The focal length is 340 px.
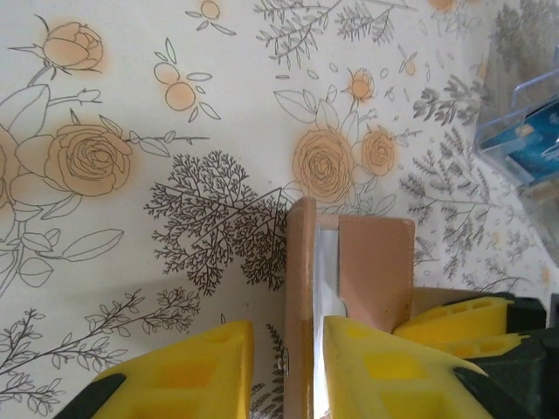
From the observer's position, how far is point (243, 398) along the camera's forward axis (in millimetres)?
77

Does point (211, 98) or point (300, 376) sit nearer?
point (300, 376)

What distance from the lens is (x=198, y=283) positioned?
5.55 inches

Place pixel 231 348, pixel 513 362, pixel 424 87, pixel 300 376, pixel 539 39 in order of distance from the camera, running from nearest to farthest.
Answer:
pixel 231 348 < pixel 300 376 < pixel 513 362 < pixel 424 87 < pixel 539 39

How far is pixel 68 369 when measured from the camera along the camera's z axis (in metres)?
0.116

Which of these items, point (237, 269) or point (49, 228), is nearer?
point (49, 228)

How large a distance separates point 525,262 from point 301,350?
274 millimetres

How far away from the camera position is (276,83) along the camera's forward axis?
16.4 cm

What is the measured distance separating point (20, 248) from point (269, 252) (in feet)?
0.307

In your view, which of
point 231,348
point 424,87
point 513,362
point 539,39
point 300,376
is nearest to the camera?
point 231,348

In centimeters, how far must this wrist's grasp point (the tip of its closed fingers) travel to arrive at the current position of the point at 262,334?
6.7

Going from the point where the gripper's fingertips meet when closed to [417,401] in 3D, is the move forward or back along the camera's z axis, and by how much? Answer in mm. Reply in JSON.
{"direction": "back", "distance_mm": 35}

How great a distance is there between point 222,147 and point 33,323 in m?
0.093

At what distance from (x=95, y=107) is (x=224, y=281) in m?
0.084

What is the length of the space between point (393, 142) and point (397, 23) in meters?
0.077

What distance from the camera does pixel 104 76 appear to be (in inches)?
4.90

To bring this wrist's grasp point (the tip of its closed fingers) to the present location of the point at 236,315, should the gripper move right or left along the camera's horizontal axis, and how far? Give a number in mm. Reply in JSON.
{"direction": "left", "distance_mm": 22}

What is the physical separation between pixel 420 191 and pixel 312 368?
0.501 feet

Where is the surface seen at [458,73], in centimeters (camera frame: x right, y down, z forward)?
(12.8, -9.9, 24.5)

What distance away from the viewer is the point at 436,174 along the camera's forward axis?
0.227 m

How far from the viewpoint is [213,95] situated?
0.481 feet

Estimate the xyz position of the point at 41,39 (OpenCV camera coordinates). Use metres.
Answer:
(-0.082, -0.058, 0.115)

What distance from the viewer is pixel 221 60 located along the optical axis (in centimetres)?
14.9

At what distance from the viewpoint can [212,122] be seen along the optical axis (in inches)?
5.75

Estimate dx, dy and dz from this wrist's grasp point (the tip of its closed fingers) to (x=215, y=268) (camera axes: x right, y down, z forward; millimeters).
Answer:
(-30, -9, 51)

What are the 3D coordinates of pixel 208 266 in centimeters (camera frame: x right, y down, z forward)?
(-3.1, 2.4, 14.3)
